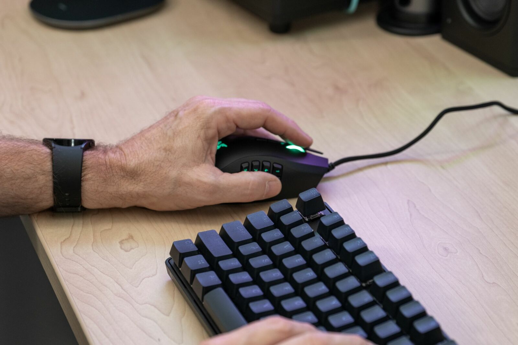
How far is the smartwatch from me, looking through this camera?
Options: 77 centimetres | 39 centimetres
77 centimetres
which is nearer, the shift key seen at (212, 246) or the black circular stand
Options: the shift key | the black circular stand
the shift key
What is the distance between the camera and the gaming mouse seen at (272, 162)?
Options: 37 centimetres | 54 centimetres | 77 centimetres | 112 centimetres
77 centimetres
